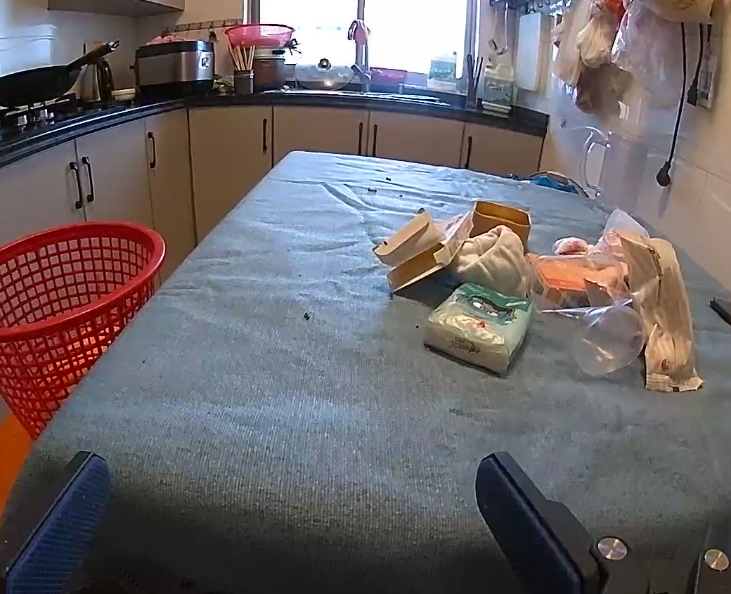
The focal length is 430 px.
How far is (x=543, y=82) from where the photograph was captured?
151.7cm

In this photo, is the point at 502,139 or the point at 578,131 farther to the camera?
the point at 502,139

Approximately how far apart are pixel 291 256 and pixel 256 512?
0.23m

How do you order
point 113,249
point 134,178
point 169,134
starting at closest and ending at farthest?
1. point 113,249
2. point 134,178
3. point 169,134

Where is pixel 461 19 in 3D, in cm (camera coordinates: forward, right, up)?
(185.9, 54.9, 142.1)

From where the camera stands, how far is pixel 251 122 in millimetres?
1564

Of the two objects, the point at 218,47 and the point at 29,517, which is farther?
the point at 218,47

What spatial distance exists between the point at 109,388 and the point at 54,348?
3.73 inches

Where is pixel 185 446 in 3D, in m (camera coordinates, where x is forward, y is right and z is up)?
(0.164, -0.075, -0.063)

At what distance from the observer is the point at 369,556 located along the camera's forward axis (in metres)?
0.14

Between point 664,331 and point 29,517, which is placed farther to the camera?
point 664,331

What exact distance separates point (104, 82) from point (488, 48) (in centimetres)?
174.5

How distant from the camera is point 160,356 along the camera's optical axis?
215 millimetres

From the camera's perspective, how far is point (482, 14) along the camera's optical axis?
1761mm

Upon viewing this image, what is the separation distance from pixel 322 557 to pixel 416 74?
2.25 metres

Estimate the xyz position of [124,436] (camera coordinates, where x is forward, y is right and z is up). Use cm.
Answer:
(16.1, -10.4, -6.1)

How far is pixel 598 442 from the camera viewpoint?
19.4 cm

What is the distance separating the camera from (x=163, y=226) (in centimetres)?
147.2

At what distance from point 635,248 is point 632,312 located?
60 millimetres

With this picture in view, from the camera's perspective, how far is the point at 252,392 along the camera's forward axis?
20.2 centimetres

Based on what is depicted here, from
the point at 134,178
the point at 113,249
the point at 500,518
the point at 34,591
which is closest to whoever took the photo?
the point at 34,591

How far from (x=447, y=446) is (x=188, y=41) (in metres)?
1.78

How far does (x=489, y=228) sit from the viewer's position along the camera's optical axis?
0.43 m
